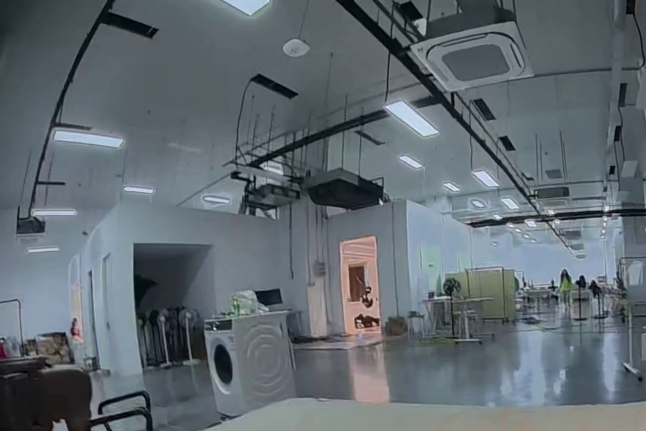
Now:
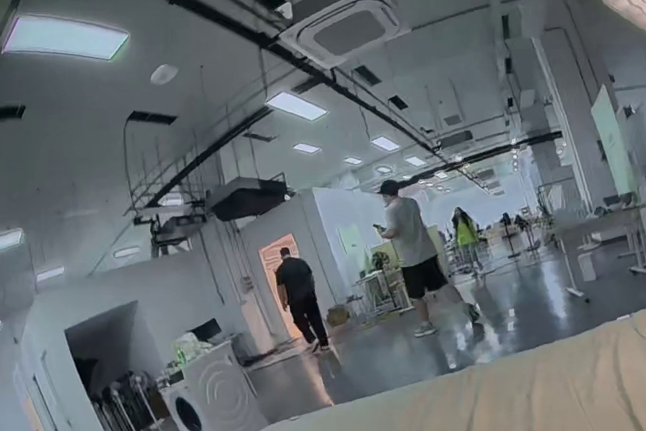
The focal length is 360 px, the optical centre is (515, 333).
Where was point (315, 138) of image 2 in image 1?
[421, 154]
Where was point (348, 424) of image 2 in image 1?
[371, 421]
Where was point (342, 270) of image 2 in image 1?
[413, 285]
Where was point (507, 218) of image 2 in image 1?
[583, 281]
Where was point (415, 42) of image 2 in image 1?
[535, 88]
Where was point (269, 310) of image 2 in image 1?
[333, 300]
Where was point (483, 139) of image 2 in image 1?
[578, 199]
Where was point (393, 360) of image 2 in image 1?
[435, 382]
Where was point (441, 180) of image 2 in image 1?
[529, 229]
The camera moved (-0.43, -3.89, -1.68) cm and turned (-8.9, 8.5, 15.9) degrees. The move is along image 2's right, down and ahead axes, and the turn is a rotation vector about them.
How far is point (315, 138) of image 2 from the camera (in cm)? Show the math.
Same point in image 1: (421, 154)
Lens distortion: too large to triangulate
Depth by eye ≈ 606.9 cm
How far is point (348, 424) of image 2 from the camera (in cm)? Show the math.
Same point in image 1: (371, 421)
Lens distortion: too large to triangulate
Depth by eye ≈ 110.3 cm
